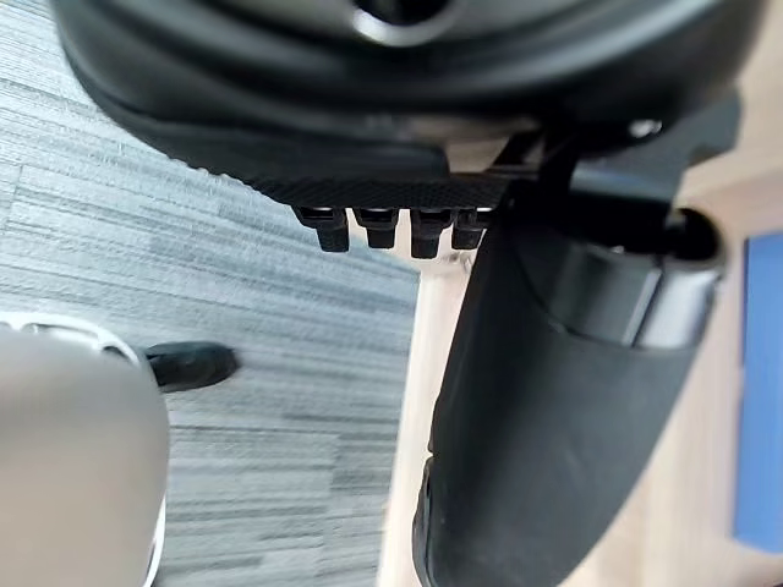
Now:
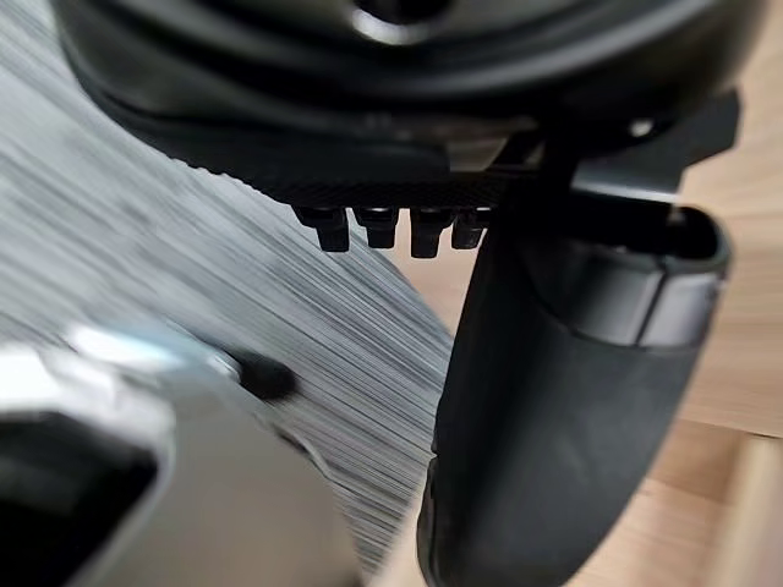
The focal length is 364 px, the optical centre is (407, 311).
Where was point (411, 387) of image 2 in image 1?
[359, 313]
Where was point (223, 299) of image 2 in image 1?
[110, 297]
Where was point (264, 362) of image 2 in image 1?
[191, 345]
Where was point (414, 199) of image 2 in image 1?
on the gripper
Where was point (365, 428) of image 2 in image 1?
[329, 369]
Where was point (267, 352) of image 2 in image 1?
[189, 335]
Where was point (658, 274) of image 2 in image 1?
on the gripper
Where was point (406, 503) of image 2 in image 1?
[399, 419]
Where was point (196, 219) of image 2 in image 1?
[35, 223]
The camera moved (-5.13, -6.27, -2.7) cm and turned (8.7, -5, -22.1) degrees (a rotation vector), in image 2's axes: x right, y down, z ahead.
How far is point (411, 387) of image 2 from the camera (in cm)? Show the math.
In image 1: (359, 313)
Lens distortion: small
Corrected for the turn = (359, 313) rotated by (-8.7, 5, 22.1) degrees = (382, 355)
Shift in y = 355 - 387 = -32 px
Pixels from centre = 355 - 311 = 44 px
Depth = (focal length * move down - pixels from centre * move ahead) / shift = (364 * (-6.27) - 44 * (-2.7)) / (-32) = (-2282.28 - (-118.8)) / (-32) = -2163.48 / (-32) = 67.6 cm
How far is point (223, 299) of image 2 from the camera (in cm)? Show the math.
In image 1: (110, 297)
Lens distortion: small
Corrected for the turn = (110, 297) rotated by (-8.7, 5, 22.1) degrees = (177, 253)
Shift in x = 177 - 223 = -46 px
Pixels from centre = 177 - 407 = -230 px
Depth = (focal length * move right - pixels from centre * move ahead) / shift = (364 * (-5.13) - (-230) * (-2.7)) / (-46) = (-1867.32 - 621) / (-46) = -2488.32 / (-46) = 54.1 cm
